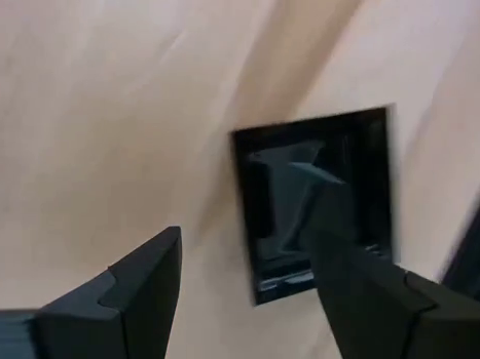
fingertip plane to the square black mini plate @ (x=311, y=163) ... 1.2 inches
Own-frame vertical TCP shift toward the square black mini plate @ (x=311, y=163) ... up
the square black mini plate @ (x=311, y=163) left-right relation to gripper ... right
